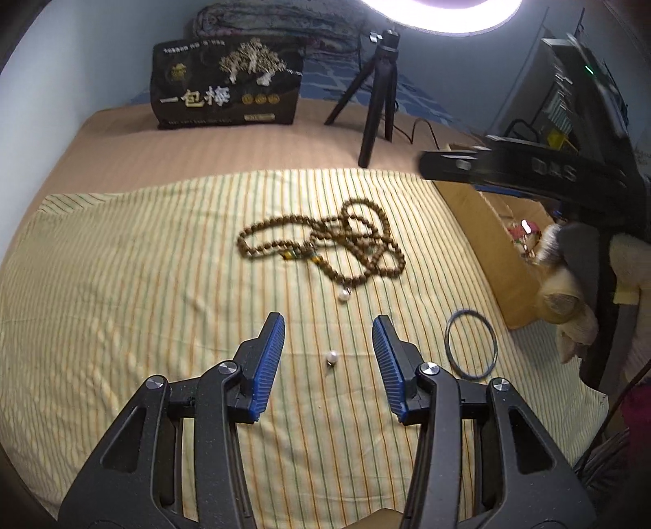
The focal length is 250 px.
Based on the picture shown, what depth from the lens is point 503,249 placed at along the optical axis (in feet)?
0.702

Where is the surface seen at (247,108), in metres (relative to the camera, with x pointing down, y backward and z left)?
(-0.223, -0.317, 0.117)

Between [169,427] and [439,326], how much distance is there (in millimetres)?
211

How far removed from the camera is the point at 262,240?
220 mm

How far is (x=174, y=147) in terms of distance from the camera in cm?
28.0

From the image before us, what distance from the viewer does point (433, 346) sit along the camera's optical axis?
0.190 meters

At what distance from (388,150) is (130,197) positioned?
0.375 metres

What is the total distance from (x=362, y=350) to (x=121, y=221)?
261 millimetres

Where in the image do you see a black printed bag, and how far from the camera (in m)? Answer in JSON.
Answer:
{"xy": [227, 85], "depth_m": 0.284}

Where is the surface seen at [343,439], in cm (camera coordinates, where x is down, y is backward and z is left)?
(12.4, -13.8, -1.2)

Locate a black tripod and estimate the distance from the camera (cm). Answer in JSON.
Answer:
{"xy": [376, 101], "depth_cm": 28.6}

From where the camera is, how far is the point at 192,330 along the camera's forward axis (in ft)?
0.527

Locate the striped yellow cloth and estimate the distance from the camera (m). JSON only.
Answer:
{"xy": [121, 285], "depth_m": 0.161}

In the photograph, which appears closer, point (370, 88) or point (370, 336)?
point (370, 336)

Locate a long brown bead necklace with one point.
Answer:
(335,274)

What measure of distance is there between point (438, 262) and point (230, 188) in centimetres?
23.4

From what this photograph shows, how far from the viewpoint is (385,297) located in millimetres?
209

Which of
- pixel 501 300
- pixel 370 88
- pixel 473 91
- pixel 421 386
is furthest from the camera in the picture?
pixel 473 91

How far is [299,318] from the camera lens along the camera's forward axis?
0.607ft

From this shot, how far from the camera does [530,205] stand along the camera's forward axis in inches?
11.96

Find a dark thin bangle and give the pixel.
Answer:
(470,345)

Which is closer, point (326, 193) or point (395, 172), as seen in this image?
point (326, 193)
